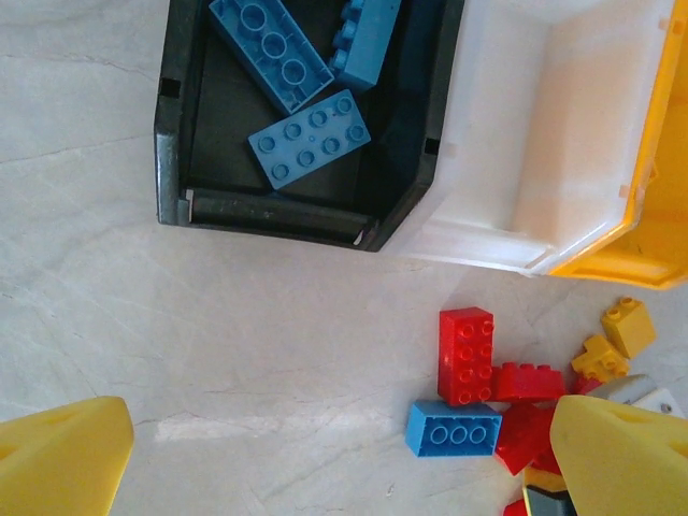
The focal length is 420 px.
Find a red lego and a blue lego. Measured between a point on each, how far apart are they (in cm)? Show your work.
Red lego: pixel (464, 376), depth ≈ 28.8 cm
Blue lego: pixel (441, 430), depth ≈ 29.4 cm
Gap across the image ≈ 4.2 cm
Depth gap = 29.4 - 28.8 = 0.6 cm
Total distance = √(gap across the image² + depth gap²) = √(4.2² + 0.6²) = 4.2 cm
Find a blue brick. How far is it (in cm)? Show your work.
Pixel: (259, 29)
Edges: (243, 65), (296, 24)
Apparent span = √((296 - 243)² + (65 - 24)²) = 67 px
True span ≈ 3.4 cm
Distance from the camera = focal length · true span / apparent span = 420 · 3.4 / 67 = 21.3 cm
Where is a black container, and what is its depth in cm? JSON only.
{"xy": [220, 120], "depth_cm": 23.6}
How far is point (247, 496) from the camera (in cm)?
27.9
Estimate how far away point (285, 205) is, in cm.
21.2
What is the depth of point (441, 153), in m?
0.196
